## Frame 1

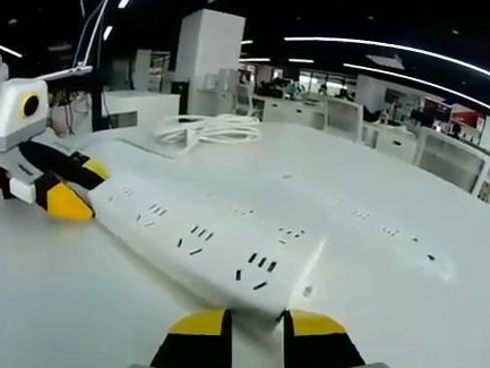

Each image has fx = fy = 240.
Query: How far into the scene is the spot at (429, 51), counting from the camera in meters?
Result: It's roughly 2.78 metres from the lens.
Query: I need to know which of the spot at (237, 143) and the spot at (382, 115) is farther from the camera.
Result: the spot at (382, 115)
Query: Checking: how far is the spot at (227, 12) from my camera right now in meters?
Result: 4.15 metres from the camera.
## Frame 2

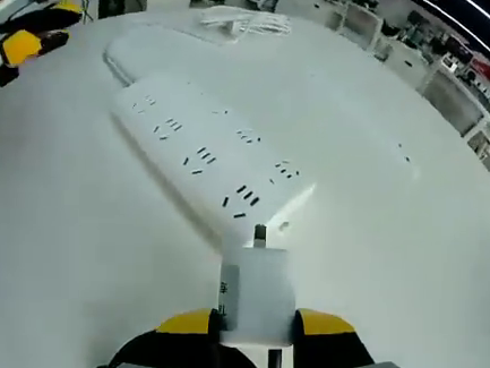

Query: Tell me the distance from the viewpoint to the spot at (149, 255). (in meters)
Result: 0.16 metres.
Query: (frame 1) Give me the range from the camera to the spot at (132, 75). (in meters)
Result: Maybe 4.74 metres.
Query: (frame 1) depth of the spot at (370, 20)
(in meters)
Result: Depth: 2.97 metres.
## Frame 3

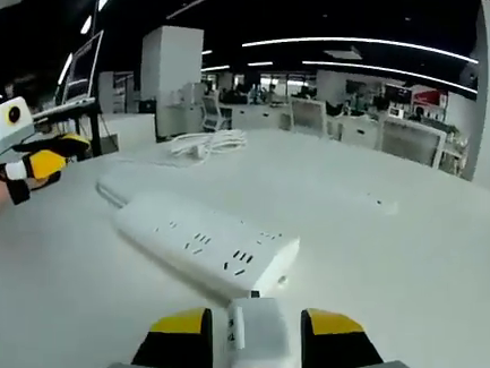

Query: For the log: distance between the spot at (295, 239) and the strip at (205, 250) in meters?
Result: Around 0.09 metres.
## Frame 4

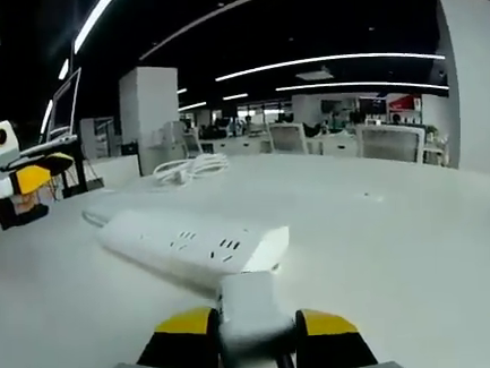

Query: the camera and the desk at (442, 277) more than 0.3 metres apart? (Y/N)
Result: N
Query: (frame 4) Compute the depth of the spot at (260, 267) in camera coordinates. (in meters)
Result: I'd estimate 0.18 metres.
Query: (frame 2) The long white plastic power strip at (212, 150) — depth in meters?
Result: Around 0.19 metres.
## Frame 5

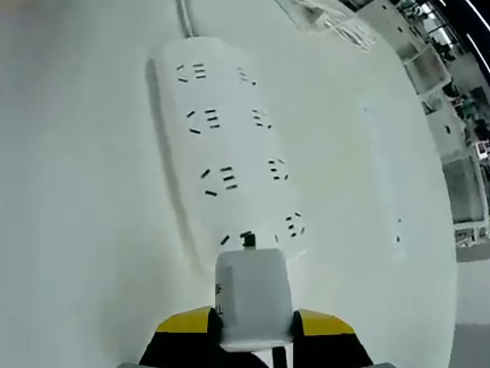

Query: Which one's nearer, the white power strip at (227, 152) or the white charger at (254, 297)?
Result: The nearer one is the white charger.
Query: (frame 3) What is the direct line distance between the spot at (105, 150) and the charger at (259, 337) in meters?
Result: Around 2.17 metres.
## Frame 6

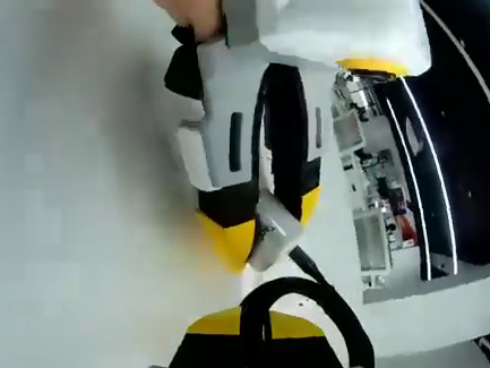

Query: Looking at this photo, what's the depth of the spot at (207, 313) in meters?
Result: It's roughly 0.14 metres from the lens.
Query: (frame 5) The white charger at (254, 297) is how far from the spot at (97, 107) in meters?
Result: About 0.17 metres apart.
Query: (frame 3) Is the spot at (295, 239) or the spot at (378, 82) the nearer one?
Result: That's the spot at (295, 239).
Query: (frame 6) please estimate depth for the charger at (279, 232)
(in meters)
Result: Roughly 0.15 metres.
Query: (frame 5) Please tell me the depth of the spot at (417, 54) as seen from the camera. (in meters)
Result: Roughly 1.61 metres.
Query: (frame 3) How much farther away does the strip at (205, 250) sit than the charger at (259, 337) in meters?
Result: It's 0.10 metres farther away.
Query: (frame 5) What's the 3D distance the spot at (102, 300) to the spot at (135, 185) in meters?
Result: roughly 0.09 metres
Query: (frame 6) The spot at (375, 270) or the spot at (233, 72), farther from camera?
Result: I'd go with the spot at (375, 270).
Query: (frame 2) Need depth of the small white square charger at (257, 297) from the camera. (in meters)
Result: Around 0.11 metres.
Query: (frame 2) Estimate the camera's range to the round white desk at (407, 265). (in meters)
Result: The round white desk at (407, 265) sits about 0.20 metres away.
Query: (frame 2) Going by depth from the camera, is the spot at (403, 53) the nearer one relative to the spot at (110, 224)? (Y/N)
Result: N
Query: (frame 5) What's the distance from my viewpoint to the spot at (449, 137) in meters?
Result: Around 1.51 metres.
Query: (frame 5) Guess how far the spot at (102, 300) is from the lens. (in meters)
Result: I'd say 0.13 metres.
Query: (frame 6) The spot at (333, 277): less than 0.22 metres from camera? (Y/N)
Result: N
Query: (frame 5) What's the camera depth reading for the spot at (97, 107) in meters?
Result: I'd say 0.16 metres.
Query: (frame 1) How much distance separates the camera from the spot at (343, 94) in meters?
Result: Estimated at 4.61 metres.
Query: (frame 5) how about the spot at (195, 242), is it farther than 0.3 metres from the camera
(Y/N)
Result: N
